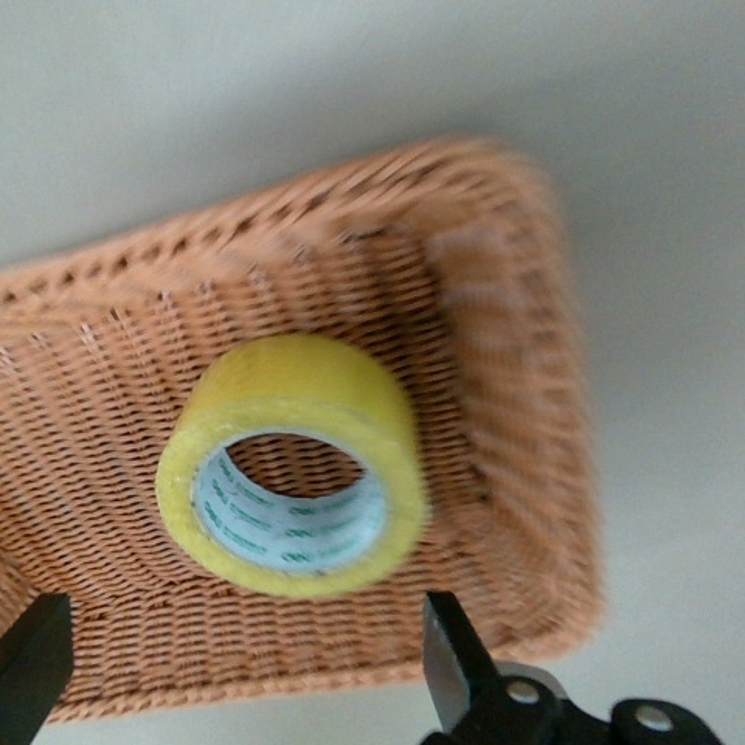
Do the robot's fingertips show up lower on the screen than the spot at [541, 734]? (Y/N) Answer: N
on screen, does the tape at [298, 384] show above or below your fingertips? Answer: above
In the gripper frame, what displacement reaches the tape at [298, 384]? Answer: right by 1.5 centimeters / up by 5.5 centimeters / forward by 6.9 centimeters
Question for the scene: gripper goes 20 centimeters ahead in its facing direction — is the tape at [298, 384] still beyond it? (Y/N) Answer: N
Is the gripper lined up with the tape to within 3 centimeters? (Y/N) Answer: N
